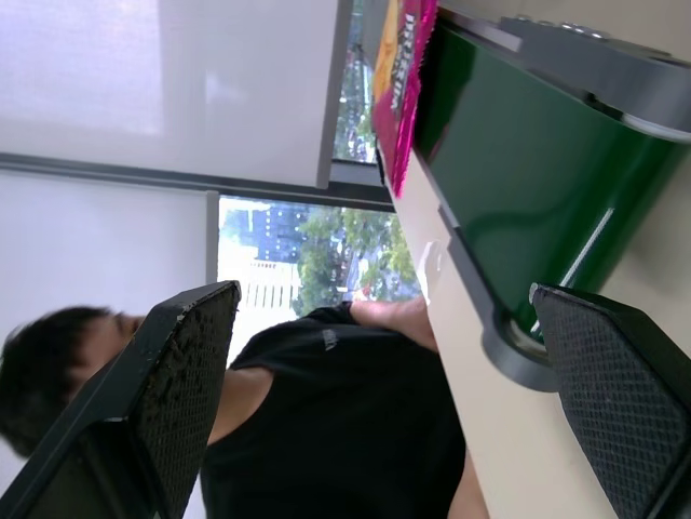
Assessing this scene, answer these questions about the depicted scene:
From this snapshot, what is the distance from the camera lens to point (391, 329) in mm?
888

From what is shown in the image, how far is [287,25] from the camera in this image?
0.85 m

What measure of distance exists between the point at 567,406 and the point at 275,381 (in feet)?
2.45

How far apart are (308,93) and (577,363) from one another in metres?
0.95

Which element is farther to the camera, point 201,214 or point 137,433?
point 201,214

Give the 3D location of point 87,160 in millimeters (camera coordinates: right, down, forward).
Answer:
(-642, -252, 1051)

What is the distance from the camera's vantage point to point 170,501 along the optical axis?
0.07 m

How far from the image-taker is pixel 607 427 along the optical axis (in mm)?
73

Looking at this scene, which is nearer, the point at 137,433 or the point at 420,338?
the point at 137,433

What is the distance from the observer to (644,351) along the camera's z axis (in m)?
0.07

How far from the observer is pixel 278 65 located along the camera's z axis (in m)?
0.90

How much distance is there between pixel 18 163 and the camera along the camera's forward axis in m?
0.98

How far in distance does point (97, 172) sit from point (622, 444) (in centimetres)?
117.8

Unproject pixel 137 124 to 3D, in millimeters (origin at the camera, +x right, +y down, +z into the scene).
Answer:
(-487, -321, 991)

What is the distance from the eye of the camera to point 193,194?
3.534 ft

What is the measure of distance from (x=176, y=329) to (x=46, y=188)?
1.18 m

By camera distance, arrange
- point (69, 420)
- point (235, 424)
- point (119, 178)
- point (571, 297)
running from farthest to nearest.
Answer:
point (119, 178) > point (235, 424) > point (571, 297) > point (69, 420)

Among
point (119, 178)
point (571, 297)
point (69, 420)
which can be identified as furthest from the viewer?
point (119, 178)

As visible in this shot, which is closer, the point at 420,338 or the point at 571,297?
the point at 571,297

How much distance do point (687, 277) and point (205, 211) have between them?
3.514 ft

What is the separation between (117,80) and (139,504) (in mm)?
1074

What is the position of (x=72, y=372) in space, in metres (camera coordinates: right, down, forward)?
(-0.380, 0.155, 0.588)

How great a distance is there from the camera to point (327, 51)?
88.5cm
